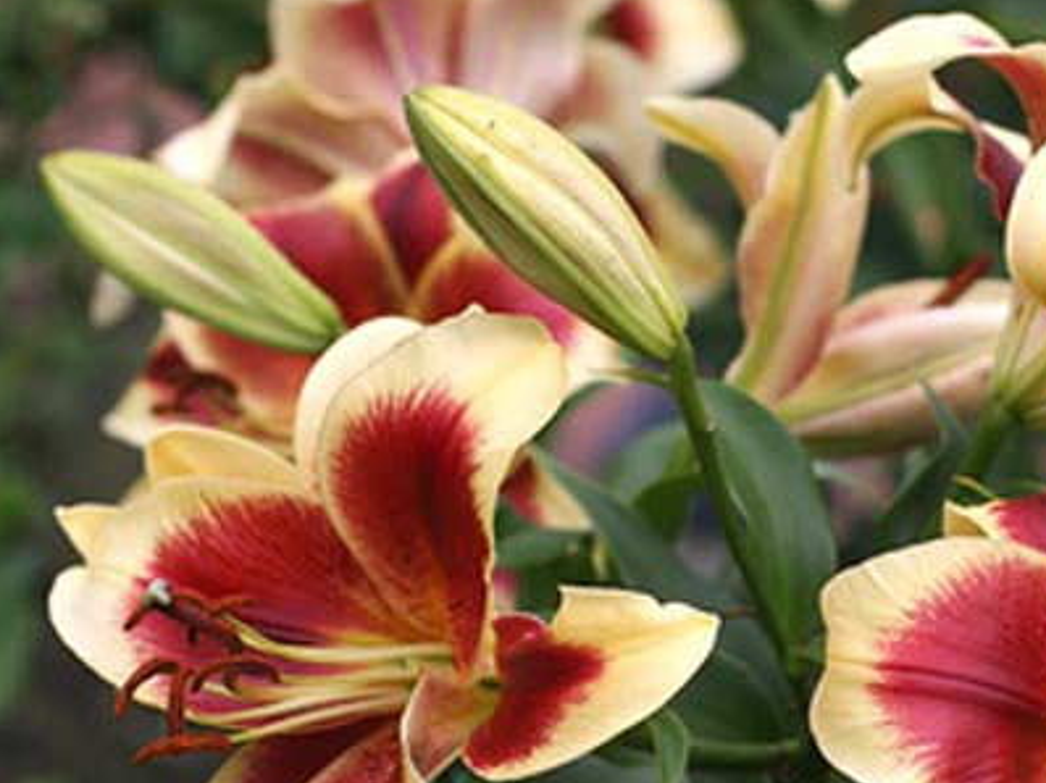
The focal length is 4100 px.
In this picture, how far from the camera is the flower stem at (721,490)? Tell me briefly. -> Maybe 40.6 inches.
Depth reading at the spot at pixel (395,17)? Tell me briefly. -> Roughly 52.0 inches.
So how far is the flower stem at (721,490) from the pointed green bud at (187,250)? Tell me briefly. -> I'd say 6.4 inches.
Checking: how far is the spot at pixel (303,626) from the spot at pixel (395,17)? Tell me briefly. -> I'd say 12.8 inches.
